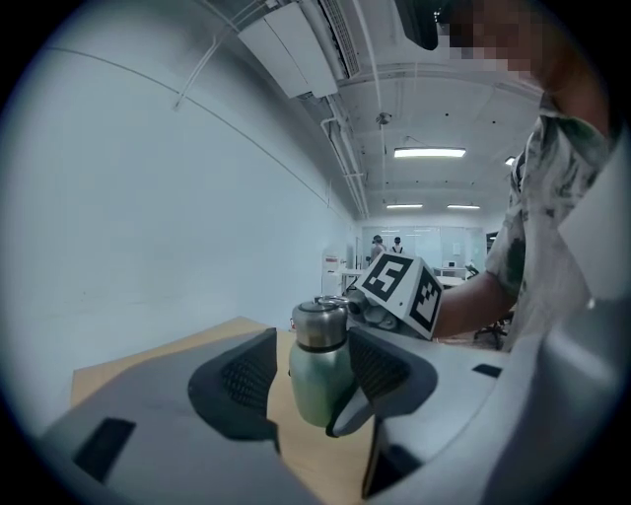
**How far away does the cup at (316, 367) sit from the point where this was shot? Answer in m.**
0.11 metres

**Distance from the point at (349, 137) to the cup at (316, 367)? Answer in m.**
2.61 metres

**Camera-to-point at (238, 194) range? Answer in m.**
0.99 metres

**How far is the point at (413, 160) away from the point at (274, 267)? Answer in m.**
4.54 metres

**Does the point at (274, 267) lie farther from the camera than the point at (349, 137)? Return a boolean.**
False

